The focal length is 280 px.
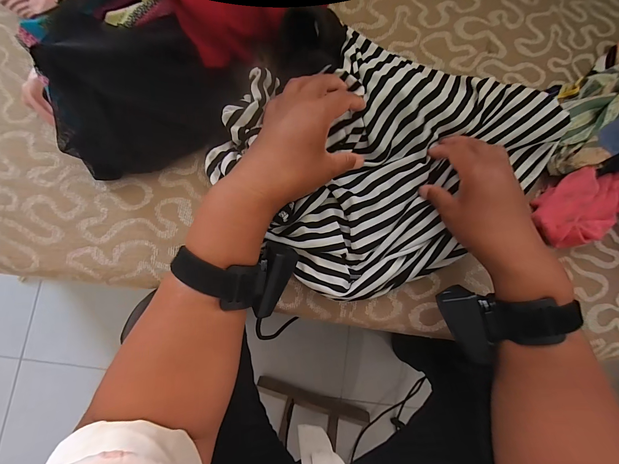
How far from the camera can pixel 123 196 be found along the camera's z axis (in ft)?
1.076

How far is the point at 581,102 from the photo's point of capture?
35.6 cm

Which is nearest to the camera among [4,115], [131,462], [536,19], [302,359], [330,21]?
[131,462]

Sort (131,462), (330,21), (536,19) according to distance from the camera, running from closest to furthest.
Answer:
(131,462), (330,21), (536,19)

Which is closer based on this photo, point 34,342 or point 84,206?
point 84,206

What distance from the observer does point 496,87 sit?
34.6 centimetres

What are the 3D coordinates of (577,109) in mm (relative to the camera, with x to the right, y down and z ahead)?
(348, -160, 360)

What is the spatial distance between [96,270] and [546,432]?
47.5 cm

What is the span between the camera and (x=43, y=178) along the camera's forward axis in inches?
12.90

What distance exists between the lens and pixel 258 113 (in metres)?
0.290

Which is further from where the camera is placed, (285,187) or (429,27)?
(429,27)

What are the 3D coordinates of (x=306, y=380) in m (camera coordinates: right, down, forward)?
(-0.008, 0.392, 0.729)

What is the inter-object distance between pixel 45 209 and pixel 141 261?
131mm

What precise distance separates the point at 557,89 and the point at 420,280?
32.9 cm

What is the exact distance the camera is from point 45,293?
775 millimetres

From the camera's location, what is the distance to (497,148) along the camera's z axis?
30.8cm

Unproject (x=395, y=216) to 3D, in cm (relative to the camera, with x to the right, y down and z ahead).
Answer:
(10.1, -1.8, 32.4)

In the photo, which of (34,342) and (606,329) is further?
(34,342)

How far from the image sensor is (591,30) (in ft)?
1.361

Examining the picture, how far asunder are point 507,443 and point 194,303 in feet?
0.993

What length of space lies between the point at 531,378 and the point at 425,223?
0.171m

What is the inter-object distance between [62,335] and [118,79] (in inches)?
34.57

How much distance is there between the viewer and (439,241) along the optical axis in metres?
0.325
